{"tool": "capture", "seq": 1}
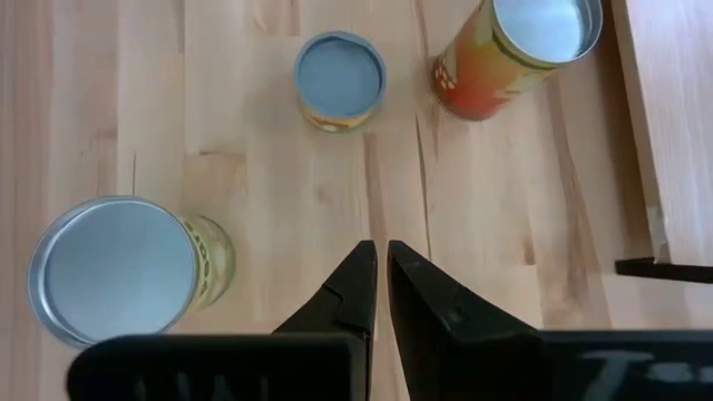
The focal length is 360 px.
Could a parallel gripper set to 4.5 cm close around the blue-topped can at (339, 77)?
Nope.
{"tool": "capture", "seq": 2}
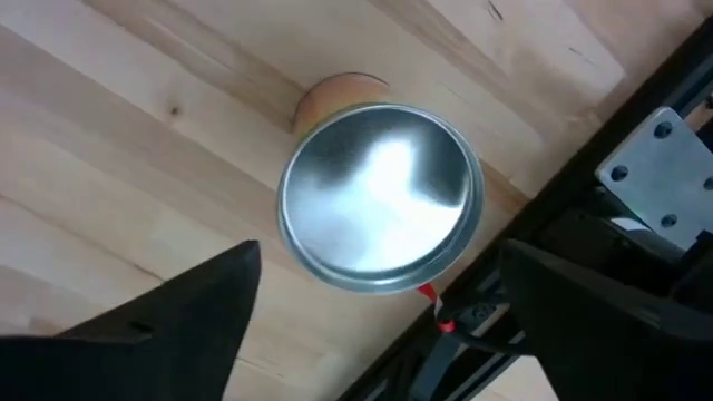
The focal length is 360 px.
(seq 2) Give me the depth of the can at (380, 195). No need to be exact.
13 cm.
